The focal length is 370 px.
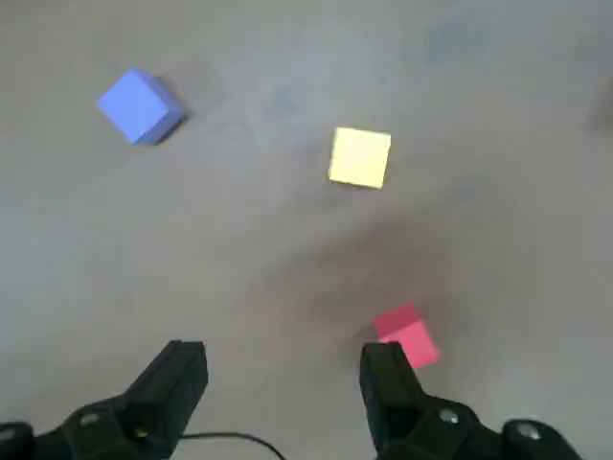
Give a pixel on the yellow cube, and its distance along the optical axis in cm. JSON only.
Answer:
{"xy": [361, 158], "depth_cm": 42.6}

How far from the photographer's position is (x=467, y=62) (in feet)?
1.484

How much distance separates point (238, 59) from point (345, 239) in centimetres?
26.6

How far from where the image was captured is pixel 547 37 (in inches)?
17.49

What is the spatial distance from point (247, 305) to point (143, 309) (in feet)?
0.503

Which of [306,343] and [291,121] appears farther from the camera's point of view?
[306,343]

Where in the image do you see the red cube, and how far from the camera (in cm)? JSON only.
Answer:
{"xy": [407, 335], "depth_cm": 47.5}

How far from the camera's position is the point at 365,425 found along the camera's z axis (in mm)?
575

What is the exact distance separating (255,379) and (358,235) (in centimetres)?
26.9

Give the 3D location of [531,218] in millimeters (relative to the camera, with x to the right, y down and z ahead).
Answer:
(298, -20, 495)

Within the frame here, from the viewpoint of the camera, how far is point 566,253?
0.505 meters

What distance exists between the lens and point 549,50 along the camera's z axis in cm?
44.7

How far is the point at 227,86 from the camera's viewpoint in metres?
0.465

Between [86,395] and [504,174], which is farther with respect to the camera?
[86,395]

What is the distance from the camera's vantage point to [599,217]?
19.40 inches

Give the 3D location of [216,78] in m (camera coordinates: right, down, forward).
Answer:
(-0.116, -0.196, 0.463)

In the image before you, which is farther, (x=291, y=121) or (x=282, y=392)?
(x=282, y=392)

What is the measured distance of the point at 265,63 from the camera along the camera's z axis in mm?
458

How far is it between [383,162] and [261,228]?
0.185 metres
